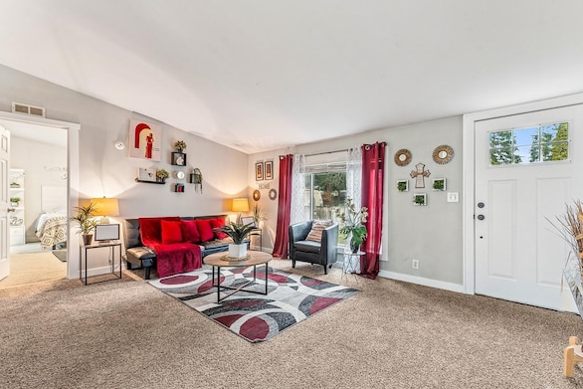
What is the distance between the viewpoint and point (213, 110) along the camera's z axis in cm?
416

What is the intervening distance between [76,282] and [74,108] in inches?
96.9

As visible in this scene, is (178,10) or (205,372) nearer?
(205,372)

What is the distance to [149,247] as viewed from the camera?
4180mm

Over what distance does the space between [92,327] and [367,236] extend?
3.43 m

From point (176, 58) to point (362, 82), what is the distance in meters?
1.95

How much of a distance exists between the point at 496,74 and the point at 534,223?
1.64 meters

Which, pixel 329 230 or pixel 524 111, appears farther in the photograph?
pixel 329 230

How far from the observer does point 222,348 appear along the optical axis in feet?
6.87

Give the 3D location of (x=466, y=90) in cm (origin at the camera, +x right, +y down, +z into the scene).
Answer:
(178, -106, 281)

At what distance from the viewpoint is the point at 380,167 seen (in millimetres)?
4095

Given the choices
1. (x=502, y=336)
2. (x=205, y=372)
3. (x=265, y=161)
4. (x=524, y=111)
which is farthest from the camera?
(x=265, y=161)

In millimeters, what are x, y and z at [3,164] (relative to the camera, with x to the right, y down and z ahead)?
(-4015, -412, 3955)

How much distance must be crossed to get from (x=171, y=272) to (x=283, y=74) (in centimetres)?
311

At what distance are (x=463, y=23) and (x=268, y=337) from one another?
2.78 m

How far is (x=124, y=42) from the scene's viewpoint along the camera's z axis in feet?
9.34

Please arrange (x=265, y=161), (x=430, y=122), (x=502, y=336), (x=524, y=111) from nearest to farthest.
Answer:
(x=502, y=336) < (x=524, y=111) < (x=430, y=122) < (x=265, y=161)

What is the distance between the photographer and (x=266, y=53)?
8.61 ft

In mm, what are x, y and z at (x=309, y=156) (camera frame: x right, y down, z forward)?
(343, -693, 5129)

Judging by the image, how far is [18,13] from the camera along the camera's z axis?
2.70 meters

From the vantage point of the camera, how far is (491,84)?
265 centimetres

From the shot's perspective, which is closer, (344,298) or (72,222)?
(344,298)

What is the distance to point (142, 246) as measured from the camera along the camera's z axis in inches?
171
